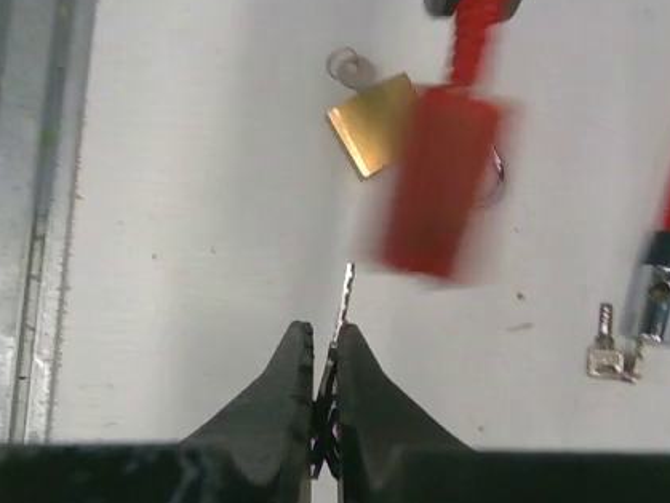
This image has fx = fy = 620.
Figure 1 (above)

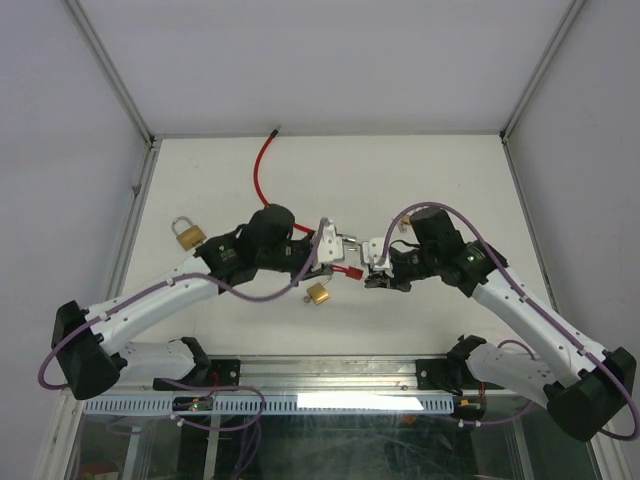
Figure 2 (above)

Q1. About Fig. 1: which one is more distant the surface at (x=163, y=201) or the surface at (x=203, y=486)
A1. The surface at (x=163, y=201)

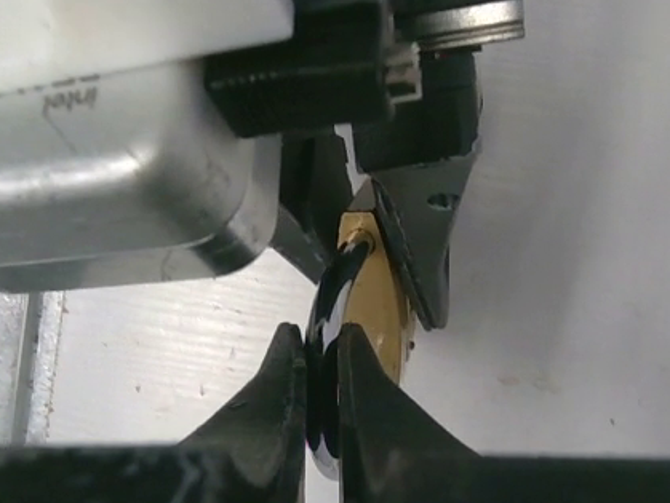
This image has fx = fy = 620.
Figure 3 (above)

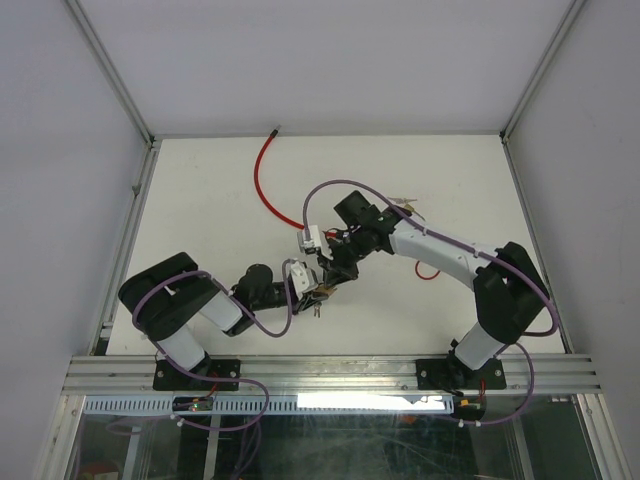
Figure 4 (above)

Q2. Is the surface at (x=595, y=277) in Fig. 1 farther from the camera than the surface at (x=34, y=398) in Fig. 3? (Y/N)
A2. Y

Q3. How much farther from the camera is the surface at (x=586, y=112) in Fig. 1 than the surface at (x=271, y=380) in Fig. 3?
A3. 246 millimeters

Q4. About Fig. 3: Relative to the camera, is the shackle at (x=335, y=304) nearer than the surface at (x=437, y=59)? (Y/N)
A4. N

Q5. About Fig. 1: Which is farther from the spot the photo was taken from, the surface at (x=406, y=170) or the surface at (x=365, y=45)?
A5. The surface at (x=365, y=45)

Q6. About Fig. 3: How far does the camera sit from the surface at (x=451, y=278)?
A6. 229 millimeters

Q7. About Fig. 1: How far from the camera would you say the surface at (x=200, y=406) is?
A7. 303 millimeters

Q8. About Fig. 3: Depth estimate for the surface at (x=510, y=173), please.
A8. 223 millimeters

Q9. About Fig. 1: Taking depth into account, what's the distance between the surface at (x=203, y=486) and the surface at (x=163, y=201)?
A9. 292 millimeters

